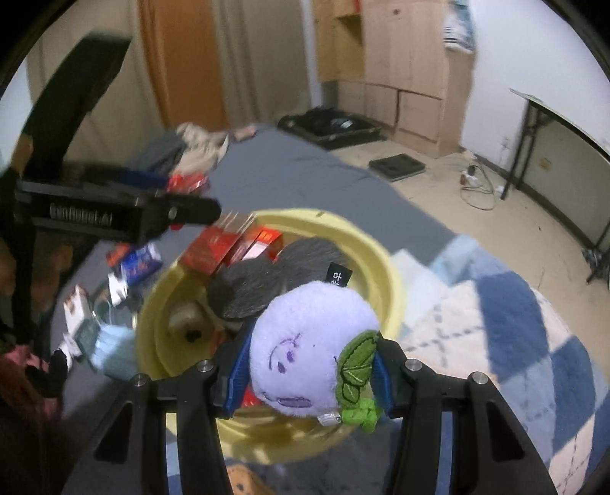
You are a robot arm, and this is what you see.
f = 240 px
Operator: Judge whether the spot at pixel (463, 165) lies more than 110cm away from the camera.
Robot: Yep
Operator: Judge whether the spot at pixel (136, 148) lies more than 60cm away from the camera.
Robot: Yep
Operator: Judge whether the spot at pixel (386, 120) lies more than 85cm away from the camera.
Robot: Yep
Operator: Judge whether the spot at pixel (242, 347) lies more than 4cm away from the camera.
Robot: Yep
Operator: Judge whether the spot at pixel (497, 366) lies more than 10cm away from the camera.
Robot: Yep
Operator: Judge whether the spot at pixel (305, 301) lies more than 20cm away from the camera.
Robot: Nope
